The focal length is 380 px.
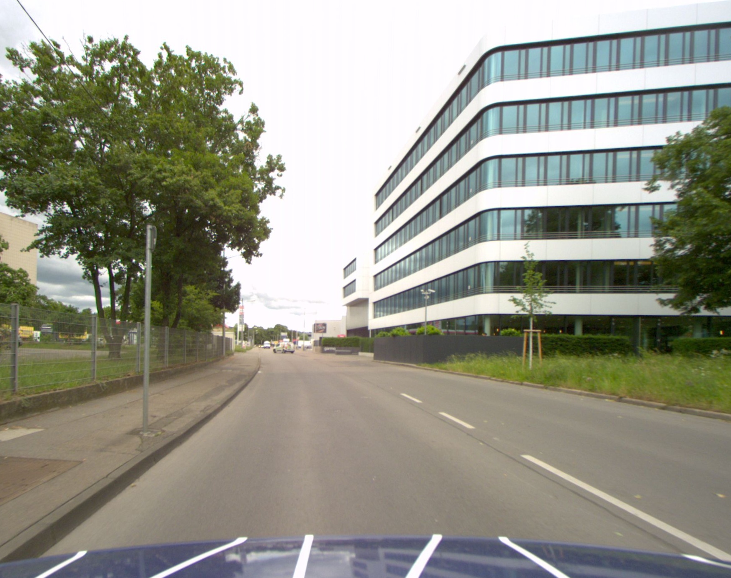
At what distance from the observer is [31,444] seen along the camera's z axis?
449cm

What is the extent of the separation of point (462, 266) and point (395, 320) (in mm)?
14381

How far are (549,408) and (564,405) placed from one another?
2.76 feet

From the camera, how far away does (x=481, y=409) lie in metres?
9.36

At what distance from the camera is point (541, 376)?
14084 mm

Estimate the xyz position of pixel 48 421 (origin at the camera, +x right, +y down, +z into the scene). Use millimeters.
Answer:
(-5796, 2358, 5896)

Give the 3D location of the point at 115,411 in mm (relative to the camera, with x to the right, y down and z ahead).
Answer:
(-5368, 2581, 7155)

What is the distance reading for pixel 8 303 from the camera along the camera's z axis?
41541mm

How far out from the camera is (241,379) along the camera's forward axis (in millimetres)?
15052

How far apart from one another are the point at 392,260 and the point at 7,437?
42.2 meters

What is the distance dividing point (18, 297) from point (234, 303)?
3492 cm

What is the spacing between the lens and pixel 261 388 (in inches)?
515

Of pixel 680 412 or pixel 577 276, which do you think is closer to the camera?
pixel 680 412

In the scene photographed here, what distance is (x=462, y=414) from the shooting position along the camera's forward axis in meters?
8.70

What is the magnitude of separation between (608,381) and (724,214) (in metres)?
8.26

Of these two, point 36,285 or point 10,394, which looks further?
point 36,285

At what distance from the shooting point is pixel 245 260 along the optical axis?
52.7 ft

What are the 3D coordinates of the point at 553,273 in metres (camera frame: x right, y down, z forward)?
(16.57, -1.10, 37.72)

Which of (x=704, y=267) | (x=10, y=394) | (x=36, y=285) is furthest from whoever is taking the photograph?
(x=36, y=285)

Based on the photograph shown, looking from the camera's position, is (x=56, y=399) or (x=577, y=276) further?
(x=577, y=276)

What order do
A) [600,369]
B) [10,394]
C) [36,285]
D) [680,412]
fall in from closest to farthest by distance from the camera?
[10,394]
[680,412]
[600,369]
[36,285]

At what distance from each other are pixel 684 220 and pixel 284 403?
60.0ft

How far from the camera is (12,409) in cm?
506
